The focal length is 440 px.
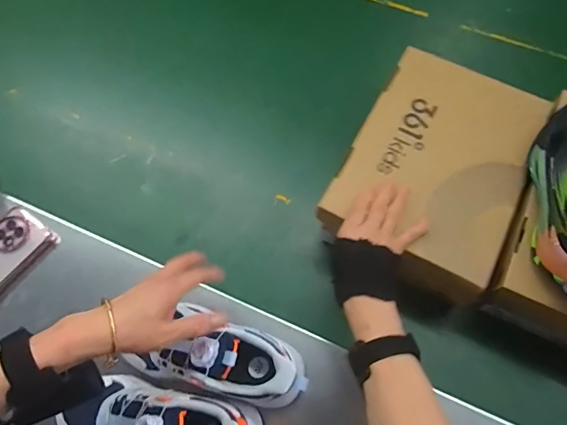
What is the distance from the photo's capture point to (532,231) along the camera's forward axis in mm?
487

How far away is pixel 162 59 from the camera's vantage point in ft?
2.985

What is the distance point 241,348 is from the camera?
0.509 meters

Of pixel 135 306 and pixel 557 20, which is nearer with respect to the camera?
pixel 135 306

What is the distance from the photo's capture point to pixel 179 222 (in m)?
0.652

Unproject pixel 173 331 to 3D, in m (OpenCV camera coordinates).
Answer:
(-0.100, 0.109, 0.414)

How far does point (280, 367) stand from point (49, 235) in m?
0.388

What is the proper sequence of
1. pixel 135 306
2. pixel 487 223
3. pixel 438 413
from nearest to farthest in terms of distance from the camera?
pixel 438 413, pixel 135 306, pixel 487 223

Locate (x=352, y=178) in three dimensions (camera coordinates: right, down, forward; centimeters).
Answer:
(8.5, -4.1, 52.5)

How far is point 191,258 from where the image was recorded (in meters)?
0.494

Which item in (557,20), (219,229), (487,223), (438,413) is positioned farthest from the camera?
(557,20)

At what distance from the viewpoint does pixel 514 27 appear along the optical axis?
0.810 metres

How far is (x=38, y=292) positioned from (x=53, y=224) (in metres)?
0.096

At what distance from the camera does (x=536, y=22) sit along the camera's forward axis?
31.36 inches

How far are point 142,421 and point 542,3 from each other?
91.9 centimetres

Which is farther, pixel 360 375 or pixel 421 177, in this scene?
pixel 421 177

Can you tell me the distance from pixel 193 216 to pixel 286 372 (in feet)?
0.963

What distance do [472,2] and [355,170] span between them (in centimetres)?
53.3

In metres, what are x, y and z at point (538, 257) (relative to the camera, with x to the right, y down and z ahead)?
(0.282, 0.050, 0.465)

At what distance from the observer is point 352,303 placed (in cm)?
45.4

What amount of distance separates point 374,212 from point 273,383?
0.213 meters

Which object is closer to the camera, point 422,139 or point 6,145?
point 422,139

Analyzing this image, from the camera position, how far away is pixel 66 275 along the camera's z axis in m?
0.637
